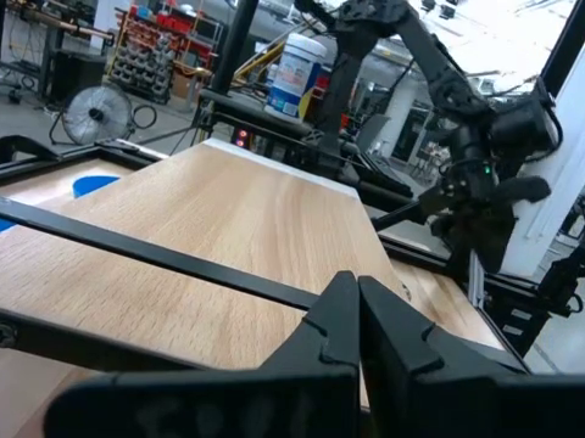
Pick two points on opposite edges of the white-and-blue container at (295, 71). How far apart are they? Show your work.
Actual span ≈ 10.6 cm
Edges: (276, 72), (313, 84)
Apparent span = √((313 - 276)² + (84 - 72)²) = 39 px
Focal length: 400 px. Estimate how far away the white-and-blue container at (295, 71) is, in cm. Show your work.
Depth = focal length · actual span / apparent span = 400 · 10.6 / 39 = 108.7 cm
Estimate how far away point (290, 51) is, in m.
1.031
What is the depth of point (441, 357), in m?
0.063
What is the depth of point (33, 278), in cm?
14.5
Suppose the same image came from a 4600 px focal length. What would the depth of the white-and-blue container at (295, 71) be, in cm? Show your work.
Depth = focal length · actual span / apparent span = 4600 · 10.6 / 39 = 1250.3 cm
